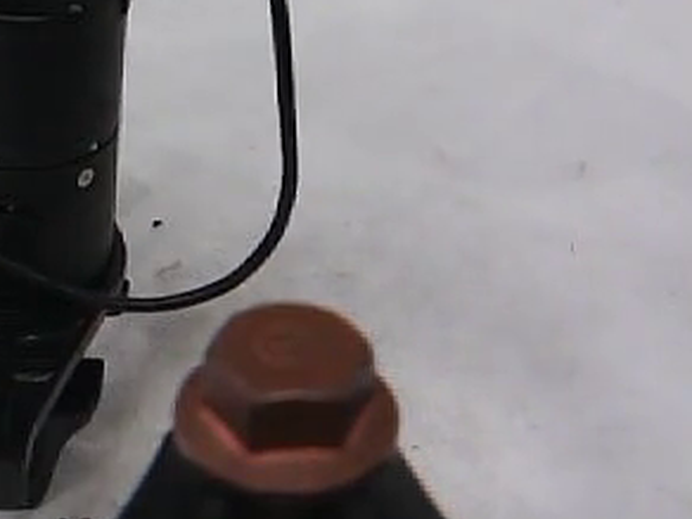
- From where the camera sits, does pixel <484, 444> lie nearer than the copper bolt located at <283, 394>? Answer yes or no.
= No
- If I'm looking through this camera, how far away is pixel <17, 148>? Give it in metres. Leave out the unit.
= 0.284
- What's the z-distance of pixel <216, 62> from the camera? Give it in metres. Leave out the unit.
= 0.599
